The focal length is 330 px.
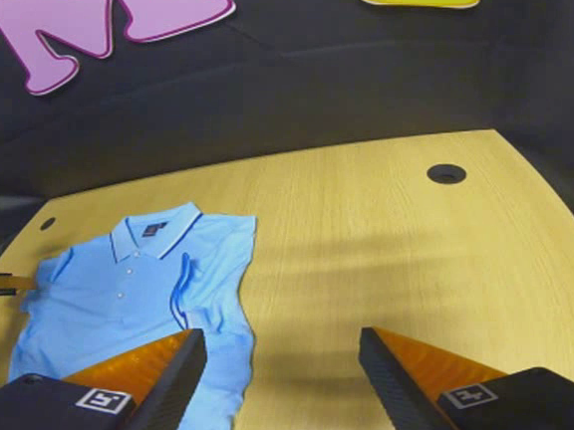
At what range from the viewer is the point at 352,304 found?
0.34m

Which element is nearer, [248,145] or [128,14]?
[128,14]

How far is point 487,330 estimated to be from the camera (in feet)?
0.86

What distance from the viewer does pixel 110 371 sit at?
9.1cm

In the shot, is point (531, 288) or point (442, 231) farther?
point (442, 231)

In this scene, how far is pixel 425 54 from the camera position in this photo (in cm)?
38.9

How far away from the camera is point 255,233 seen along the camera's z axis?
460mm

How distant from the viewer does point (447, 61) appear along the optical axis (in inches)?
15.49

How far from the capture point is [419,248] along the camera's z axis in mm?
366

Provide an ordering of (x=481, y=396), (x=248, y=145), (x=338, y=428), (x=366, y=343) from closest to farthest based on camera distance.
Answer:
(x=481, y=396), (x=366, y=343), (x=338, y=428), (x=248, y=145)

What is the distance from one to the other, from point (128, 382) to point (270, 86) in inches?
18.81

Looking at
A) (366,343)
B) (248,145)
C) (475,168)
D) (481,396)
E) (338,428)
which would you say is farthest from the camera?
(248,145)

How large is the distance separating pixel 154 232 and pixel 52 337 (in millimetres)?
281

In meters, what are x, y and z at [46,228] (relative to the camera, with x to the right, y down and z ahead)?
(-0.636, 0.044, 0.668)

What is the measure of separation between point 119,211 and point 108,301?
0.892ft

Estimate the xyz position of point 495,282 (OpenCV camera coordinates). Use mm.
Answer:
(237, 87, 299)

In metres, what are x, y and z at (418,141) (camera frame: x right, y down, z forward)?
(0.241, -0.151, 0.534)

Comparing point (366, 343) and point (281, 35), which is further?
point (281, 35)

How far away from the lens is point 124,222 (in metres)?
0.54

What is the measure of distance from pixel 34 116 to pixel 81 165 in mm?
188

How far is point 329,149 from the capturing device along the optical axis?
58.3 cm

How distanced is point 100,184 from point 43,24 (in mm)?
484

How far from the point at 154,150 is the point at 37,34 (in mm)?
360
